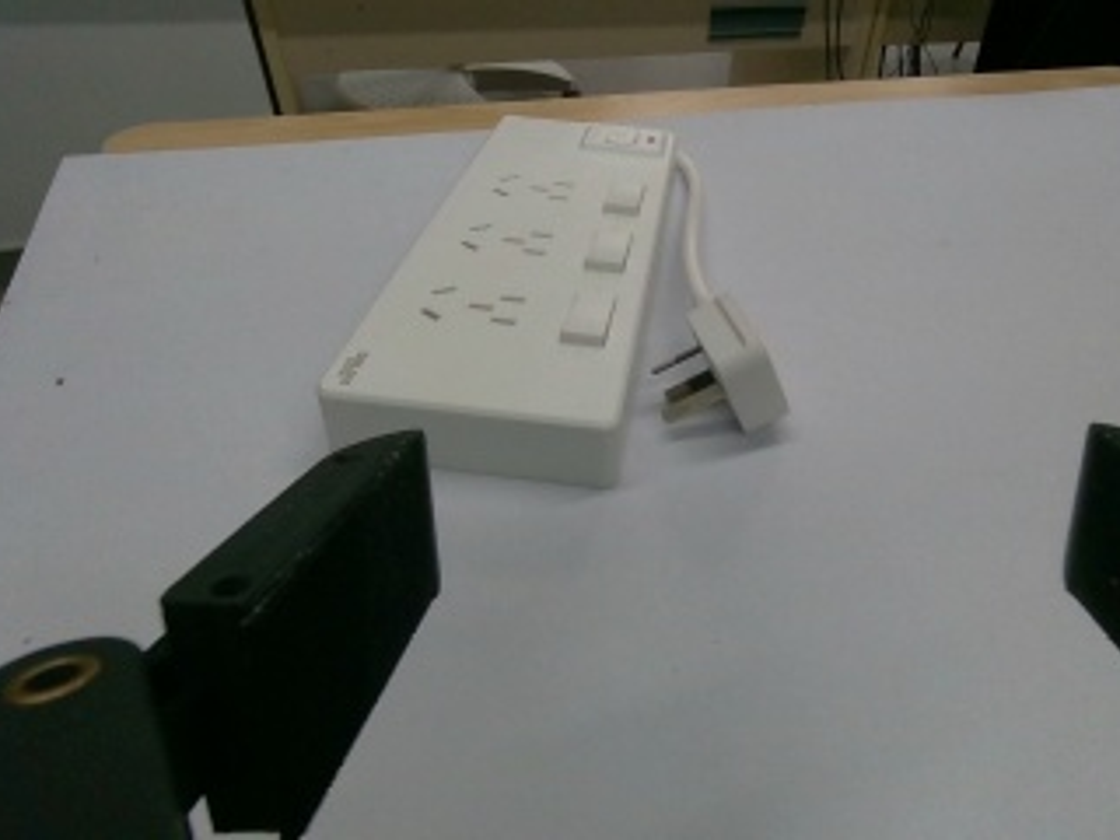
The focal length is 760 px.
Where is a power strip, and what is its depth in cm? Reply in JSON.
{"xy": [484, 358], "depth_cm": 22.9}
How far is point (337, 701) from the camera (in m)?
0.076
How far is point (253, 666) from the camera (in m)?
0.063
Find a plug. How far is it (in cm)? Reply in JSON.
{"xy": [736, 383], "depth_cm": 22.9}
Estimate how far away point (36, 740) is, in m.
0.052
